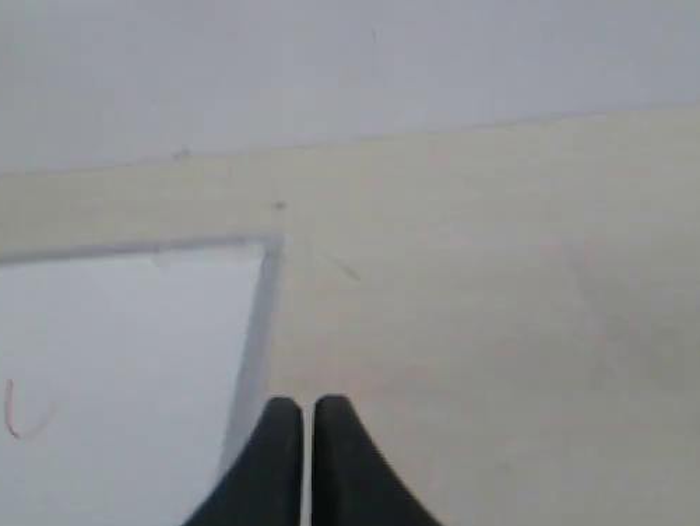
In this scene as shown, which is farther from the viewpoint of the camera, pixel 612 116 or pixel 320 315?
pixel 612 116

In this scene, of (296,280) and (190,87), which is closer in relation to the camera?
(296,280)

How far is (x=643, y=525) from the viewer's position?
32.8cm

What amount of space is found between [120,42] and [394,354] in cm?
41.2

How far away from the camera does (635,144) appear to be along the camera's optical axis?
0.614 meters

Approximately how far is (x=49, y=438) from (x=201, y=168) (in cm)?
34.2

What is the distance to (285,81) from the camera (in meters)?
0.655

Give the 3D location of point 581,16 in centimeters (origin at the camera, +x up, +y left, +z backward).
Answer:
(21.3, -20.0, -61.1)

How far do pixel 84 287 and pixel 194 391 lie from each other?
0.169 metres

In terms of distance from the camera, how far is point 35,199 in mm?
678

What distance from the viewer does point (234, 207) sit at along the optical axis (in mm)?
614

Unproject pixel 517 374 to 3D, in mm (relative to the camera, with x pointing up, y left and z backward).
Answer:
(-65, -98, -412)

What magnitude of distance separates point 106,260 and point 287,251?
0.154m

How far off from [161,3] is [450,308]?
385mm

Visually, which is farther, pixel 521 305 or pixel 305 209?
pixel 305 209

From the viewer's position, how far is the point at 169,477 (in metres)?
0.377

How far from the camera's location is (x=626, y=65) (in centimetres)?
63.5

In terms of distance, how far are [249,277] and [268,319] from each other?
0.056 metres

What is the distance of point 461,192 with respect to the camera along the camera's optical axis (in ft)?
1.919

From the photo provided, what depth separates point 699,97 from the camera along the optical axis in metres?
0.652

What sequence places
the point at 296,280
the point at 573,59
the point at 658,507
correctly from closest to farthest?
the point at 658,507, the point at 296,280, the point at 573,59

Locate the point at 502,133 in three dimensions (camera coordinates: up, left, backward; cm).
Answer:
(12.3, -14.4, -66.4)

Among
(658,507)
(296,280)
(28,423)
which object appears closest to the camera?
(658,507)
